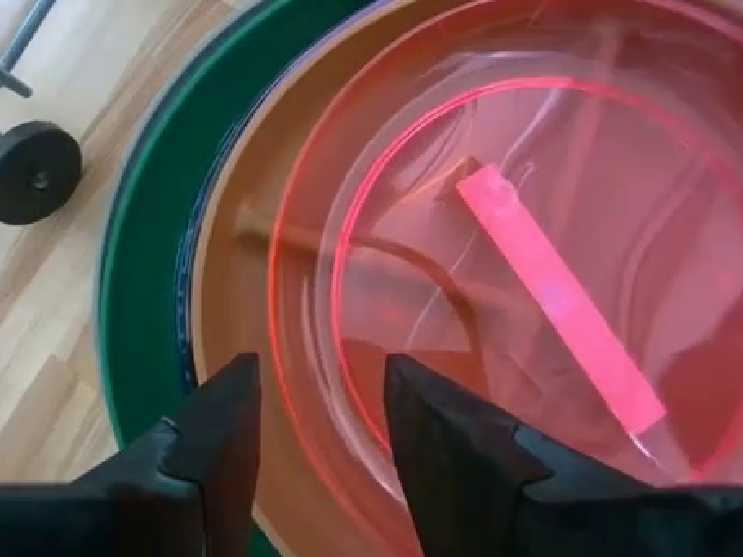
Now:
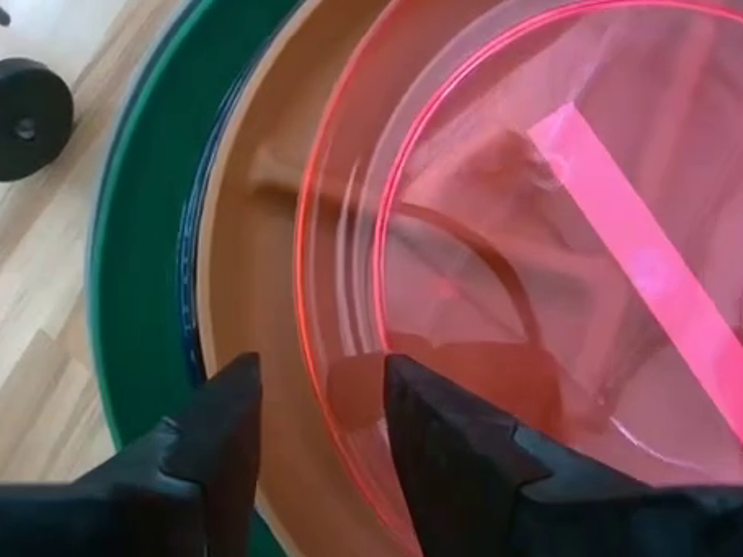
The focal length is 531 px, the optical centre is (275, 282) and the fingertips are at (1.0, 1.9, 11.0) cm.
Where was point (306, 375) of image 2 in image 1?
[279, 389]
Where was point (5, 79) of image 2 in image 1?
[24, 140]
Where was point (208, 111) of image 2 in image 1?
[199, 167]
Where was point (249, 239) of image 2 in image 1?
[233, 276]
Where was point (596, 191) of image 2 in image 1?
[513, 234]
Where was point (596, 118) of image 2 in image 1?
[513, 176]
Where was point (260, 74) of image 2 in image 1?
[241, 144]
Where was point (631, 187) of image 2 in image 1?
[540, 230]
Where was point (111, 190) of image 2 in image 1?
[117, 235]
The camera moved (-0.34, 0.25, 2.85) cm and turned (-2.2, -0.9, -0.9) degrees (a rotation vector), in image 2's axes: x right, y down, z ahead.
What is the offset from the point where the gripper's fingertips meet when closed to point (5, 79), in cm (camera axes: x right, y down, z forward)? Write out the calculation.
Same point in image 1: (24, 140)
Lens distortion: small
With the camera's turn undone = (24, 140) rotated by (2.2, 0.9, 0.9) degrees = (34, 115)
Shift in y = 115 − 79 = 36 px
Pixels from centre = 115 − 282 = -167 px
Depth = (focal length × move down − pixels from centre × move ahead) / shift = (531 × 0.25 − (-167) × 2.85) / 36 = (132.75 − (-475.95)) / 36 = 608.7 / 36 = 16.9 cm
Right of the camera ≈ -8.7 cm
Down from the camera ≈ -6.6 cm
Offset = (right, down, depth) − fingertips = (-8.7, -6.6, 16.9) − (1.0, 1.9, 11.0) = (-9.7, -8.5, 5.9) cm
If I closed now, would that point be between the fingertips? no
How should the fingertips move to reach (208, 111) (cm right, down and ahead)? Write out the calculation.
Same point in image 1: (199, 167)
Lens distortion: small
With the camera's turn undone = (199, 167) rotated by (2.2, 0.9, 0.9) degrees = (209, 145)
Shift in y = 145 − 111 = 34 px
Pixels from centre = 145 − 282 = -137 px
Depth = (focal length × move down − pixels from centre × move ahead) / shift = (531 × 0.25 − (-137) × 2.85) / 34 = (132.75 − (-390.45)) / 34 = 523.2 / 34 = 15.4 cm
Right of the camera = (x − centre x) × depth / focal length = (208 − 275) × 15.4 / 531 = -1.9 cm
Down from the camera = (y − centre y) × depth / focal length = (111 − 282) × 15.4 / 531 = -5.0 cm
Offset = (right, down, depth) − fingertips = (-1.9, -5.0, 15.4) − (1.0, 1.9, 11.0) = (-2.9, -6.9, 4.4) cm
If I closed now, would that point be between the fingertips? no
